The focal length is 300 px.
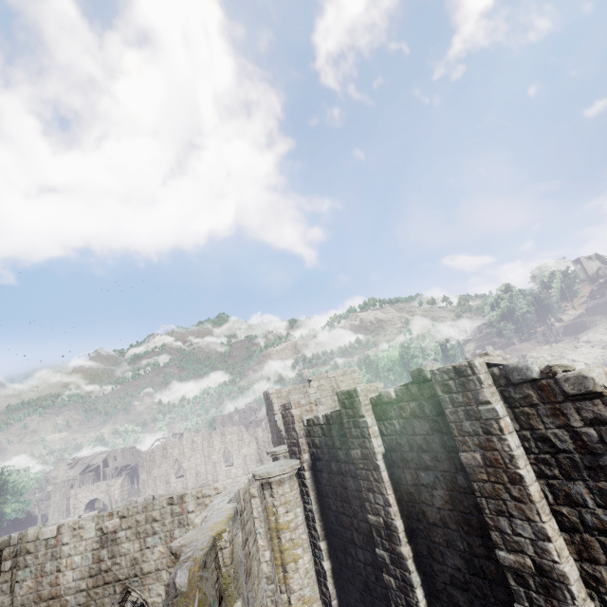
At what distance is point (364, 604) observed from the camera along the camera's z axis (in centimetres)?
1089

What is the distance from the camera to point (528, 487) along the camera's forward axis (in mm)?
6234

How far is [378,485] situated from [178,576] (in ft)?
20.1

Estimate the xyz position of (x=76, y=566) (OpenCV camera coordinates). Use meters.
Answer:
(-8.72, 10.10, 11.65)

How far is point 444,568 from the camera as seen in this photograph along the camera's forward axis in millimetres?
8242

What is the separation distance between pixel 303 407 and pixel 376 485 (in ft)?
17.9

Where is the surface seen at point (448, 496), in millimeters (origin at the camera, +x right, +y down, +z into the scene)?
(3868, 5162, 8117)

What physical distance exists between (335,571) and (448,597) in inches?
225

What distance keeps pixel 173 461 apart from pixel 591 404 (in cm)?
5611

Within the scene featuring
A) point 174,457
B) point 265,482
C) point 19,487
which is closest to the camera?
point 265,482

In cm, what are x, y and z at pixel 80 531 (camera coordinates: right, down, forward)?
(-888, 907, 1206)

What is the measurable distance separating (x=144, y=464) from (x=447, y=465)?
180 feet

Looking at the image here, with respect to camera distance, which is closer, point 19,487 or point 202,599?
point 202,599

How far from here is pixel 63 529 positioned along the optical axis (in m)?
12.1

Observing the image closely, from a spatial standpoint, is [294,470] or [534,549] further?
[294,470]

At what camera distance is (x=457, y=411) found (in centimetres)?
745

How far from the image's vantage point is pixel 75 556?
11773 mm

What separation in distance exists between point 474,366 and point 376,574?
8.60 meters

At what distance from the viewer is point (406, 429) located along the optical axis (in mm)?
9219

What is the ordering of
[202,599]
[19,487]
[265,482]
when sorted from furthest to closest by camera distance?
[19,487], [265,482], [202,599]

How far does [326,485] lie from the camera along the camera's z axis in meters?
12.7

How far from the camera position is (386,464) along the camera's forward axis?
9.77 m
